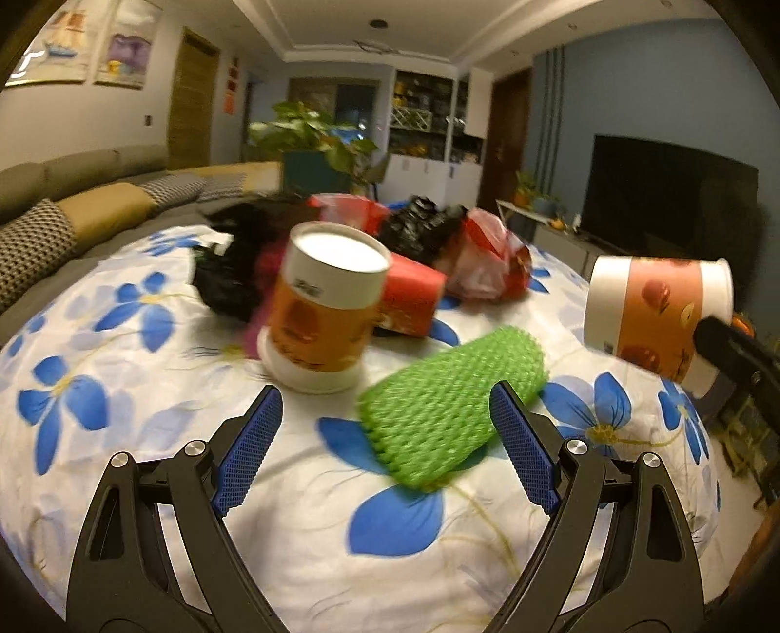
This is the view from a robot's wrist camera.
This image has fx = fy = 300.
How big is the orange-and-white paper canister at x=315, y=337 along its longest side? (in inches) 4.1 inches
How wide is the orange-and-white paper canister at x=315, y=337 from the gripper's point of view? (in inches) 2.3 inches
